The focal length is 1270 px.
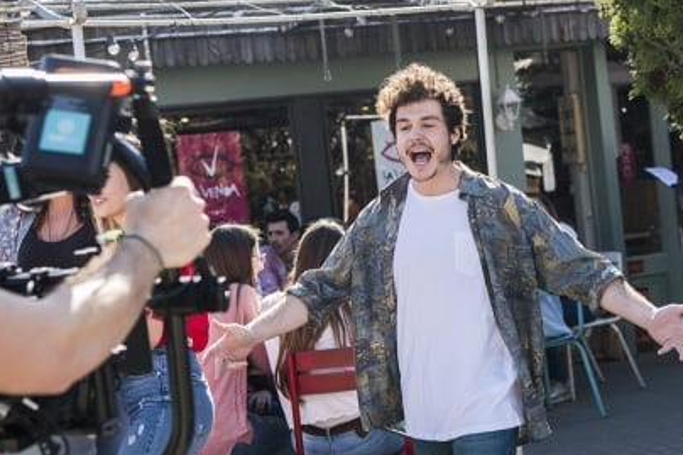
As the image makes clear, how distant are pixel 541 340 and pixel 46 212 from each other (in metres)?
1.82

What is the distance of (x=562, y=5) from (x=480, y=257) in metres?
7.07

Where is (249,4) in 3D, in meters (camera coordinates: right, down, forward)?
(-0.53, -1.28, 7.29)

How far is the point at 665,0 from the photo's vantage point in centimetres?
450

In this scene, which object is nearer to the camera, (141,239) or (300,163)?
(141,239)

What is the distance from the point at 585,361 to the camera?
29.5ft

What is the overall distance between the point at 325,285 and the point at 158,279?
2.36 metres

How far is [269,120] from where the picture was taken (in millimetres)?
10876

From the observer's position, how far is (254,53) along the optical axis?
34.0 feet

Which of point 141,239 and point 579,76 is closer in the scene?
point 141,239

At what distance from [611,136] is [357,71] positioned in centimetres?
247

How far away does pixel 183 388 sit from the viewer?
2119 millimetres

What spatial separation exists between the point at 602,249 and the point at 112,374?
32.2ft

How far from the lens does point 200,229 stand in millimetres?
2078

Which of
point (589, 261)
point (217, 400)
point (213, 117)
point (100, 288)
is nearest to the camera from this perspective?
point (100, 288)

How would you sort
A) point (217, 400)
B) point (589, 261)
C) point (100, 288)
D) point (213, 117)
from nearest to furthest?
point (100, 288) < point (589, 261) < point (217, 400) < point (213, 117)

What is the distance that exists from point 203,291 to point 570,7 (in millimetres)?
9343

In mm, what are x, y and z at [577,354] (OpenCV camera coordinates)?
(2080, 1120, 11109)

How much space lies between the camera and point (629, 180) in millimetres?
11765

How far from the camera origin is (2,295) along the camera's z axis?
183cm

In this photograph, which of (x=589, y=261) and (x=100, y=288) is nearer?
(x=100, y=288)

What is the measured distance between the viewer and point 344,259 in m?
4.56

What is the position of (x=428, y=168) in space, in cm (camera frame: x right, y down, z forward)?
(30, -20, 438)
